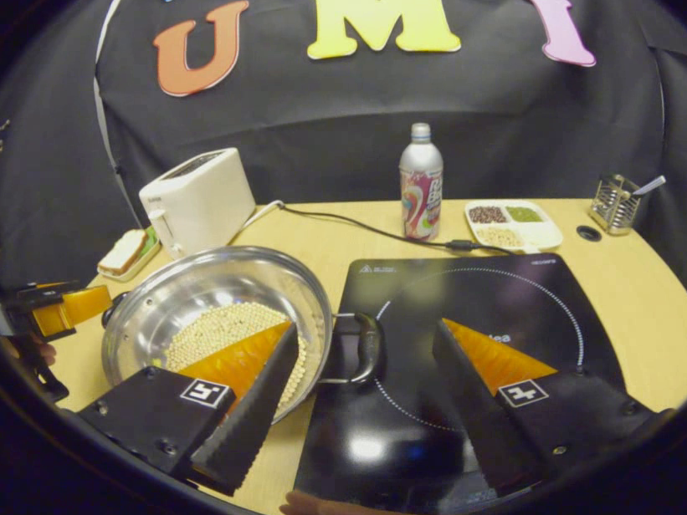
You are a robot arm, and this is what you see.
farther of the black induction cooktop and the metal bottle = metal bottle
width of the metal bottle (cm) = 6.4
